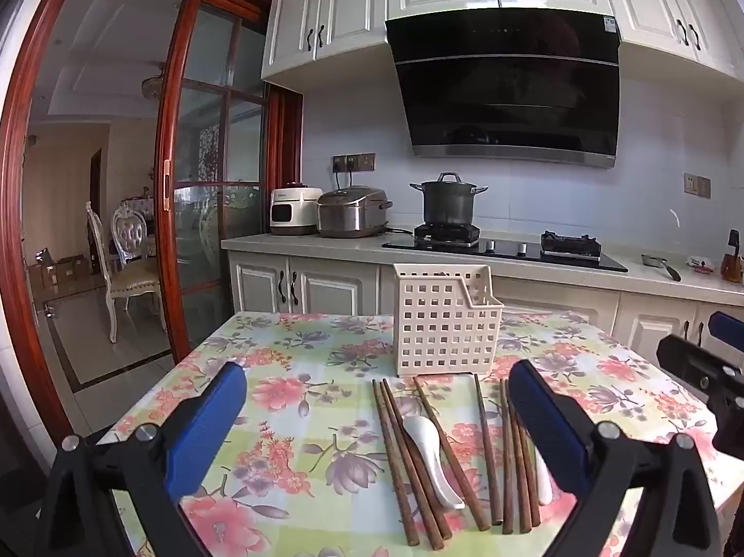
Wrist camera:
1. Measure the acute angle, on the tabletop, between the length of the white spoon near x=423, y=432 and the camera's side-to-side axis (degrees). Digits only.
78
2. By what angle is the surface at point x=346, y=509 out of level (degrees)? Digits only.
0
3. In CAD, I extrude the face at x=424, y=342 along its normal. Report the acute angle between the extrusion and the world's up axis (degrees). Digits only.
87
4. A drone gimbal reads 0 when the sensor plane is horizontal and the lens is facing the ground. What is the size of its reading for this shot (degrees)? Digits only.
76
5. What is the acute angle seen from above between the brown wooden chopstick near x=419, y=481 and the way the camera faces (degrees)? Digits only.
8
